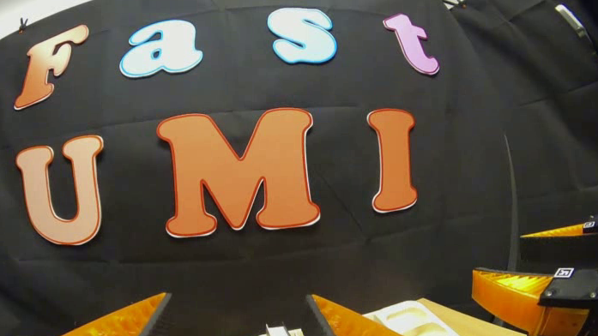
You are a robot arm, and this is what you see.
Tell me the distance between the camera and the point at column 131, row 288. Roughly is fine. Tell me briefly. It's 0.56 m away.
Which object has the greater depth, the point at column 341, row 12 or the point at column 132, row 64? Tell me briefly. The farther one is the point at column 341, row 12.
Is distance camera to the point at column 292, row 300 smaller than 1 m? Yes
What distance separates the point at column 197, row 47 from the camera? Roughly is fine. Tell me briefly. Roughly 0.65 m.
